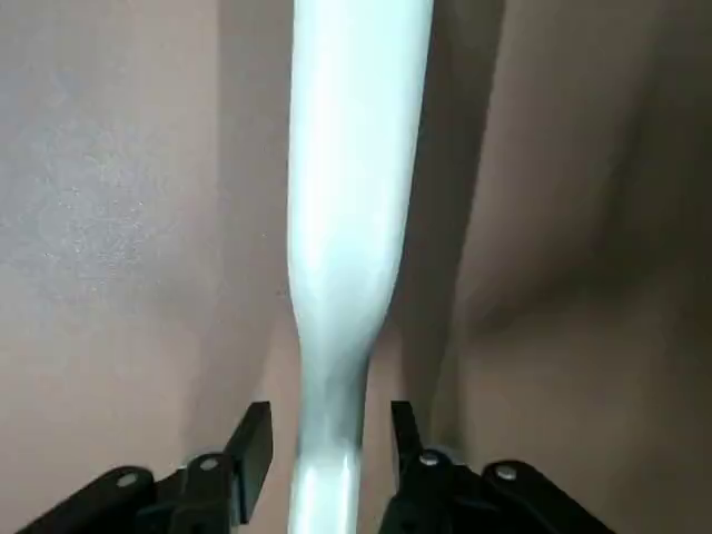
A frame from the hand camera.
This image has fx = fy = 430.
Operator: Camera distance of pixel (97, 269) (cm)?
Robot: Estimated at 19.6 centimetres.
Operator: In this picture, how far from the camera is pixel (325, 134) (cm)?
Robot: 12.5 centimetres.
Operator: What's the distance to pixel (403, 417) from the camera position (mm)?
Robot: About 132 millimetres from the camera.
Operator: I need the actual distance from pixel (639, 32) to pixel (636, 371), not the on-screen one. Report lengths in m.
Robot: Just about 0.152 metres.
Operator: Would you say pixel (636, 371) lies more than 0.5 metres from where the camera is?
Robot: No.
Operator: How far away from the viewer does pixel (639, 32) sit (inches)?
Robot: Close to 6.7 inches.
